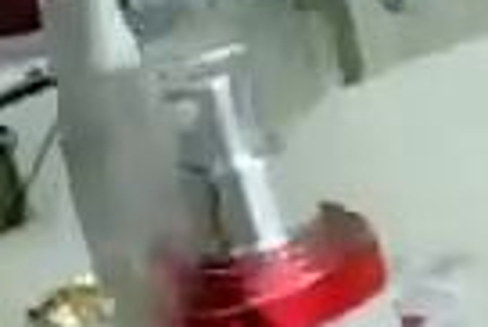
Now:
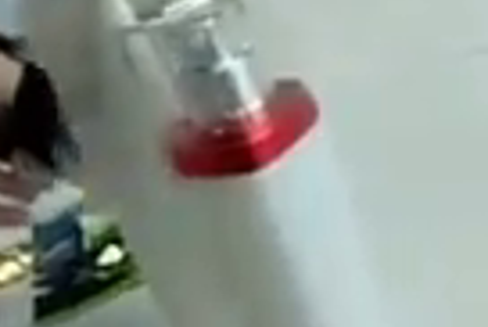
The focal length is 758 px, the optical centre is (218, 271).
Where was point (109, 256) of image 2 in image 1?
out of view
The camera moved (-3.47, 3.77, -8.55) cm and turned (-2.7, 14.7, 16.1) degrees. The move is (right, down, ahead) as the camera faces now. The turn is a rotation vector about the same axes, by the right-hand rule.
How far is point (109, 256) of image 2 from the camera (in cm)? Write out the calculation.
In image 1: out of view, so can't triangulate
Depth by eye: about 46.0 cm
